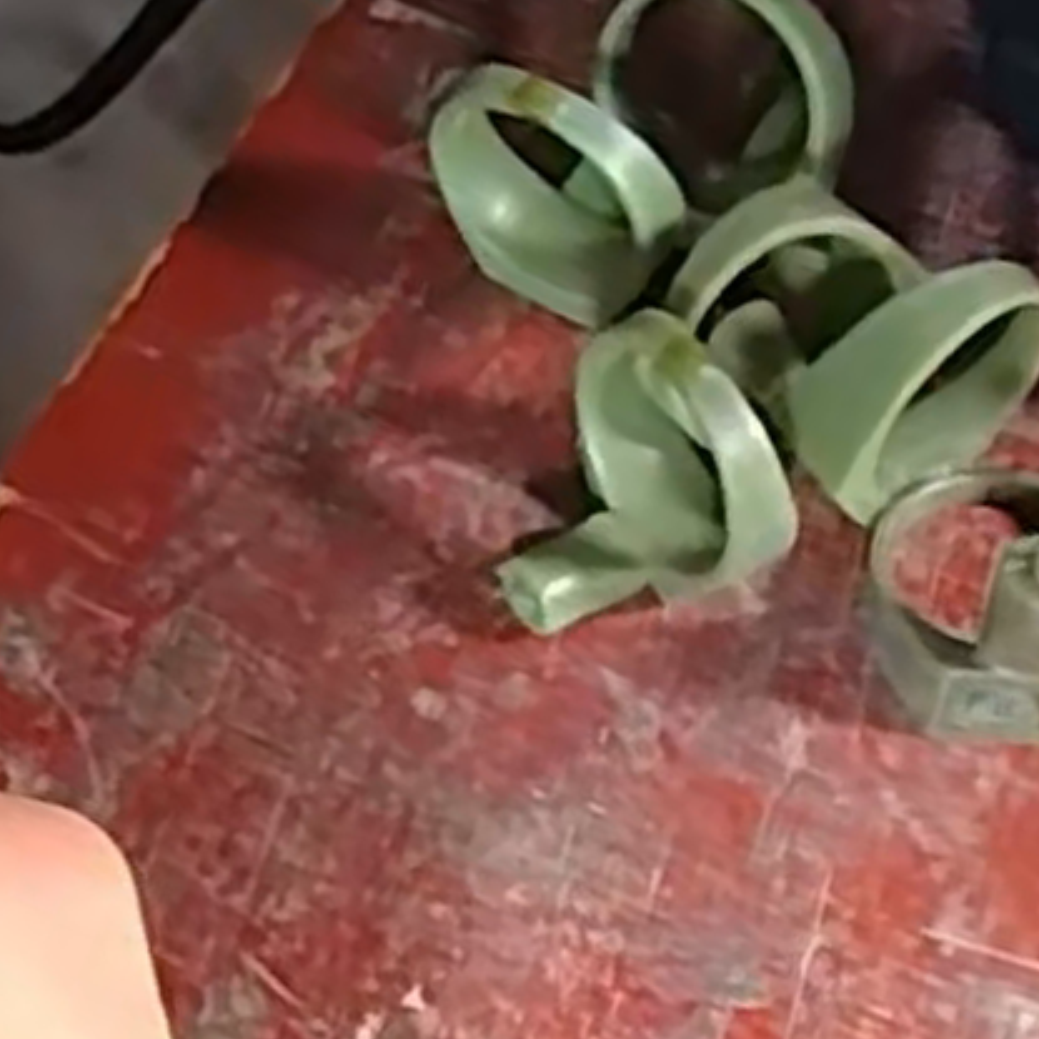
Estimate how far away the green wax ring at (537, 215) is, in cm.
18.6
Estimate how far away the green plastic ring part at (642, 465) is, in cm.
17.2
